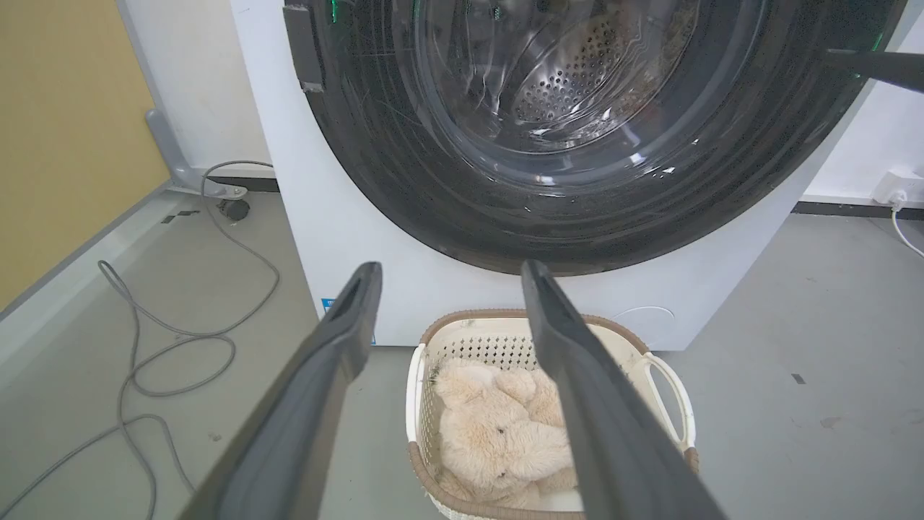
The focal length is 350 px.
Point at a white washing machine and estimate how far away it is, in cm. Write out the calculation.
Location: (582, 134)
Opposite edges: (276, 175), (813, 175)
Apparent size = 813 − 276 = 537 px
Actual size ≈ 60.5 cm
Distance from the camera = focal length × actual size / apparent size = 350 × 60.5 / 537 = 39.4 cm
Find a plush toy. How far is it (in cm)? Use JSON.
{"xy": [505, 450], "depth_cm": 37.1}
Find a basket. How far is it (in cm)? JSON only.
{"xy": [486, 336], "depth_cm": 50.8}
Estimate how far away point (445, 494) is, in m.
0.325
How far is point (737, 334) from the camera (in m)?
0.684
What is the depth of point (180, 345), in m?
0.621
